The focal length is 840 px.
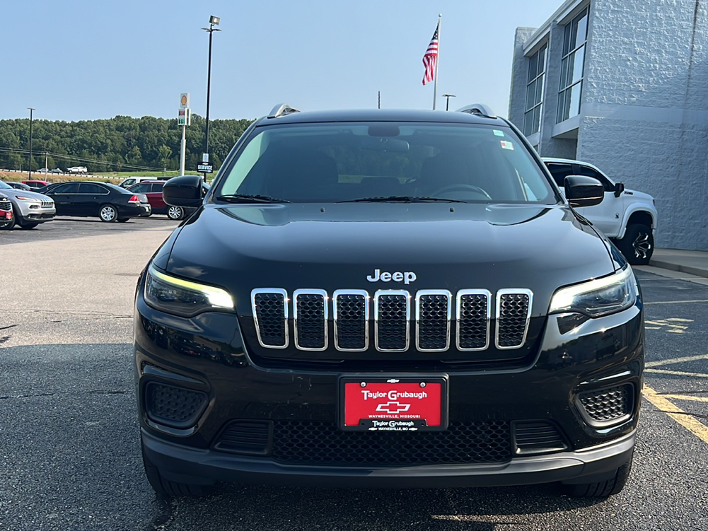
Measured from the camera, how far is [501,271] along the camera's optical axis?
2.72 m

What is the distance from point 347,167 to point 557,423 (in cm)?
179

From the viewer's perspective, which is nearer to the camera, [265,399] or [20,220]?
[265,399]

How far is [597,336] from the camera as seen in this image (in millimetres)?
2733

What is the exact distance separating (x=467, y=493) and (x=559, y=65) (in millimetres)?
29761

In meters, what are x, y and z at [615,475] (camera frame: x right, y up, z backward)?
(0.95, -0.76, -3.02)

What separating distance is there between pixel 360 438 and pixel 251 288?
59cm

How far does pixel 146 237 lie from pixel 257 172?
17.9 meters

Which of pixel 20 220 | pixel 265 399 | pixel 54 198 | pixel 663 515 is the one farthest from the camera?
pixel 54 198

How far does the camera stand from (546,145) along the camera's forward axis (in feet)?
104

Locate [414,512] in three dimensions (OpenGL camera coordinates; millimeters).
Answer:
(221, -910, -3082)

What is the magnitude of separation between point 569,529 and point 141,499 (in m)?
1.59

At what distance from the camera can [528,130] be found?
36134 millimetres

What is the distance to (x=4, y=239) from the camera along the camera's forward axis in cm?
1862

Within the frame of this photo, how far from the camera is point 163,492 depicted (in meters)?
3.04

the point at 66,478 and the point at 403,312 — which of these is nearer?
the point at 403,312

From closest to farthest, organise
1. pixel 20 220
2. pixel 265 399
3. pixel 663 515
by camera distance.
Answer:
pixel 265 399, pixel 663 515, pixel 20 220

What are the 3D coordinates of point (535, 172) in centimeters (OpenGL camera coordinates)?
(89, 45, -413)

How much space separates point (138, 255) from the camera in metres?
15.1

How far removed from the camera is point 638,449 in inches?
155

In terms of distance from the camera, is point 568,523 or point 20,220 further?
point 20,220

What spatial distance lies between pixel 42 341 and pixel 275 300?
170 inches

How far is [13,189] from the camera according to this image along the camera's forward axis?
22.7 m
